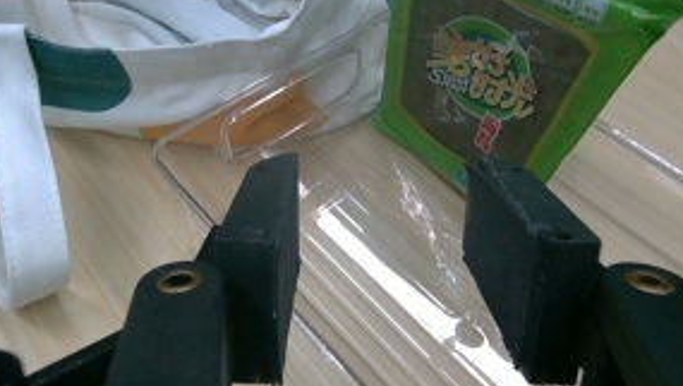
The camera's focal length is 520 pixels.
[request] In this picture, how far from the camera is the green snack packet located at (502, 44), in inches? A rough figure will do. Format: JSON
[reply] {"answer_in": 8}
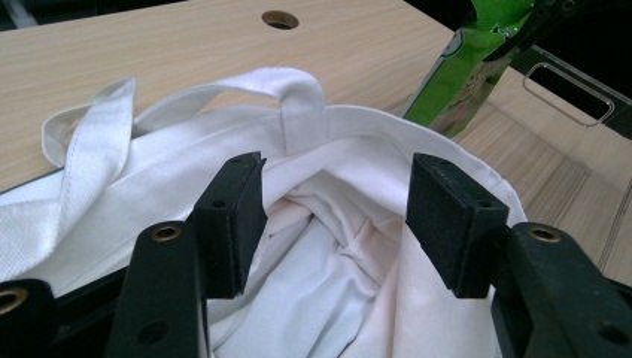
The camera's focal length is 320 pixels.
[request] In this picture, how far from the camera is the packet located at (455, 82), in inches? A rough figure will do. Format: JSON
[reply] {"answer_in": 7}
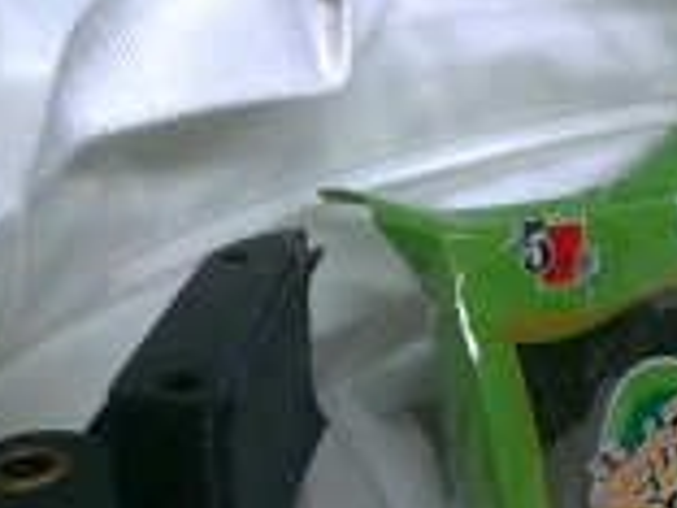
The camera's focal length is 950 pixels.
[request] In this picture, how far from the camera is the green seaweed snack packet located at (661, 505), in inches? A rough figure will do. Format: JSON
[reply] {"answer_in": 7}
